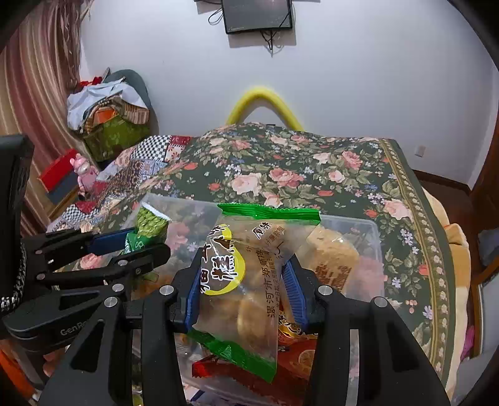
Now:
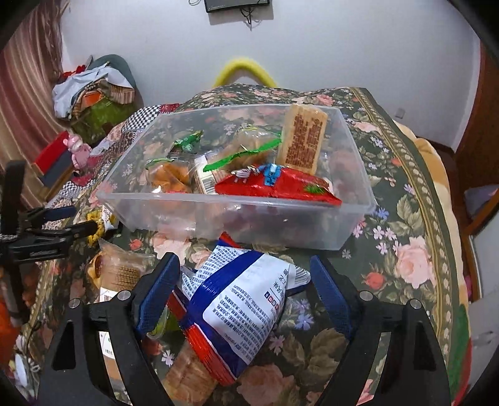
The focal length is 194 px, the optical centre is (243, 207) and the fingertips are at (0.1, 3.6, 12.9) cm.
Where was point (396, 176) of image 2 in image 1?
[418, 295]
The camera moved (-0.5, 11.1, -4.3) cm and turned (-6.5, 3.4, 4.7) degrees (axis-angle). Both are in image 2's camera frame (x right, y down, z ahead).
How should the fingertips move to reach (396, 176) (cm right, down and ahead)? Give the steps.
Same point in image 1: (418, 295)
Lens distortion: too large to triangulate
Estimated depth ≈ 20.1 cm
Right of the camera ≈ 20.8 cm
Down from the camera ≈ -4.2 cm
Offset = (right, down, depth) - fingertips = (20.8, -4.2, 20.1) - (0.1, 3.6, 12.9) = (20.7, -7.8, 7.2) cm
Would the fingertips close on that exact spot? no
